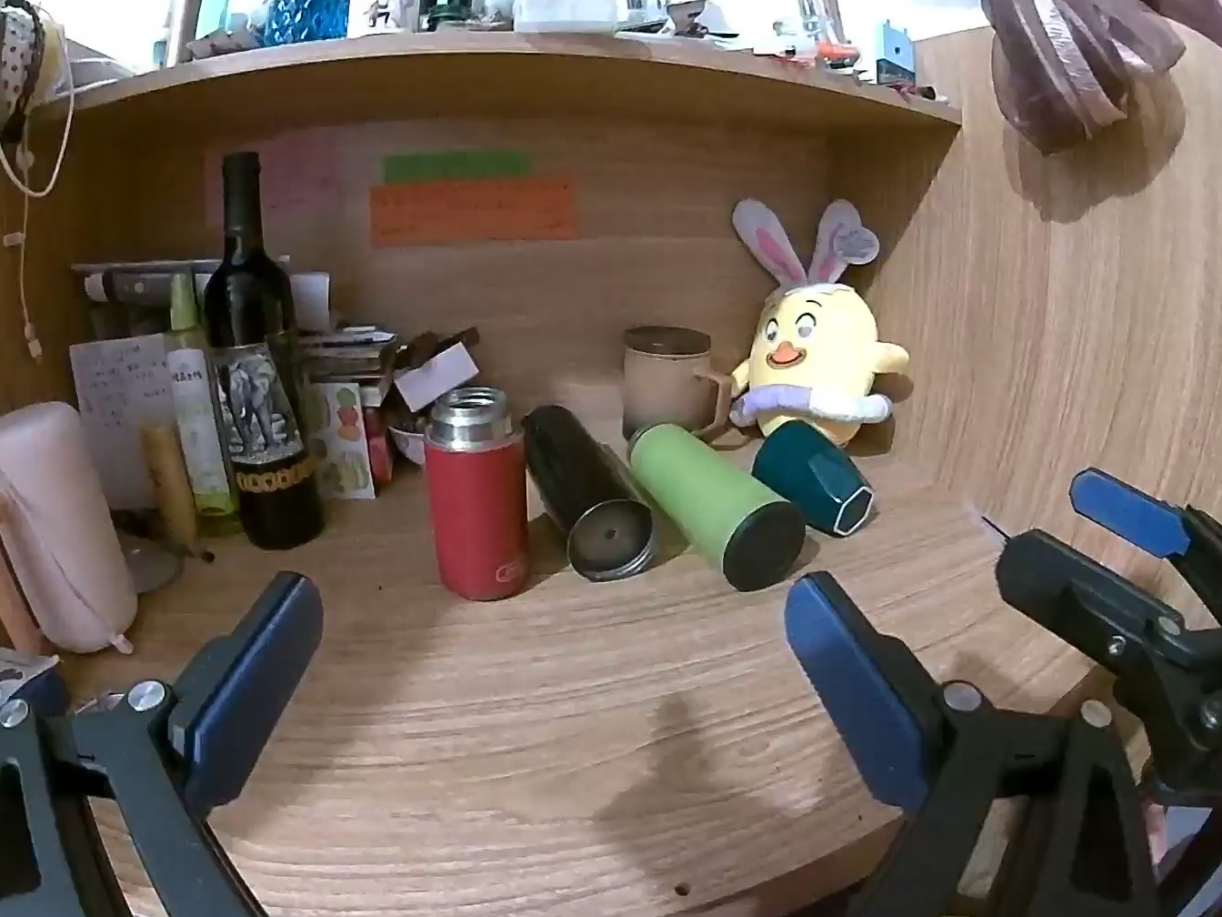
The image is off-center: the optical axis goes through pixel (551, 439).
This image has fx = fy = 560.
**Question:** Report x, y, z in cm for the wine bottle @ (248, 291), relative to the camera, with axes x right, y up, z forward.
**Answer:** (-21.0, 8.8, 33.6)

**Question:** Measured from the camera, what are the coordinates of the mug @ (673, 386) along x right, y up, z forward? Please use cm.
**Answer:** (11.3, 3.2, 52.6)

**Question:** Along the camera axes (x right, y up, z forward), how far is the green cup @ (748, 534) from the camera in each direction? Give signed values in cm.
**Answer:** (11.9, -7.0, 32.4)

